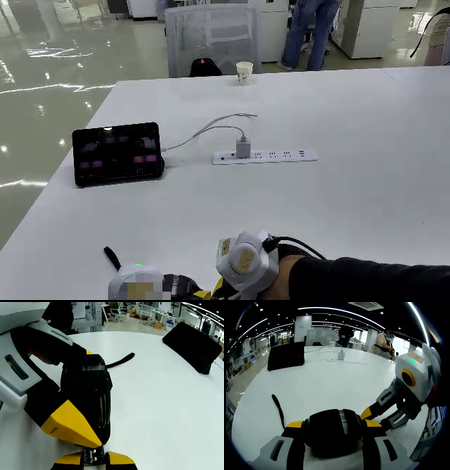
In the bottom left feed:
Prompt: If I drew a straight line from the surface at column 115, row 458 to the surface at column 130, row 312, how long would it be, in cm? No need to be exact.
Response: 495

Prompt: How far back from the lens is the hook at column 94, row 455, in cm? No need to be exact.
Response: 11

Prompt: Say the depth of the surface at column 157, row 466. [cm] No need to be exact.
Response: 11

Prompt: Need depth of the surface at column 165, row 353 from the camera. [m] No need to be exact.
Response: 0.33

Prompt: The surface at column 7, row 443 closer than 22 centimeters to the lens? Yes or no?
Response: yes

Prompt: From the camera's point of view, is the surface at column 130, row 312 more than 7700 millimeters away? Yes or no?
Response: no

